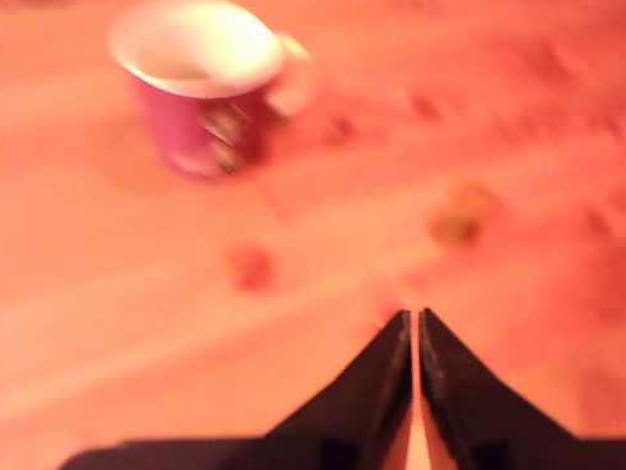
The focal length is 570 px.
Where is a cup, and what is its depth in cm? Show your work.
Location: (205, 64)
Edge pixels: (145, 109), (289, 38)
Span in the image = sqrt((289 - 145)^2 + (109 - 38)^2) = 161 px
Physical span: about 9.7 cm
Distance from the camera = focal length * physical span / span in the image = 570 * 9.7 / 161 = 34.3 cm
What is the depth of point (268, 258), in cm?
32.9
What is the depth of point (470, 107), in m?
0.441
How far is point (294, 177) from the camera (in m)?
0.372
